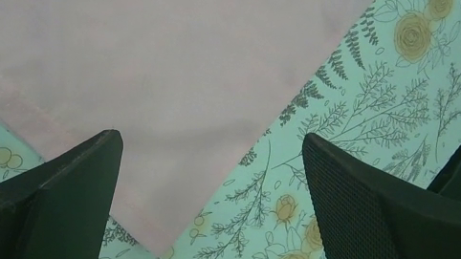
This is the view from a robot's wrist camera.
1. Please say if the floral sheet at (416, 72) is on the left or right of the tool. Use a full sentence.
With the gripper as reference, the floral sheet at (416, 72) sits to the right.
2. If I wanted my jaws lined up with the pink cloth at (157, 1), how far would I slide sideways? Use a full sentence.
Lining my fingers up with the pink cloth at (157, 1) takes a sideways move of 3.3 centimetres to the left.
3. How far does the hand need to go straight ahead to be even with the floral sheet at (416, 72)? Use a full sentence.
Looking down the gripper's axis, the fingertips are behind the floral sheet at (416, 72) by 13.3 centimetres.
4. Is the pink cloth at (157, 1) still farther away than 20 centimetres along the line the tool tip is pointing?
No.
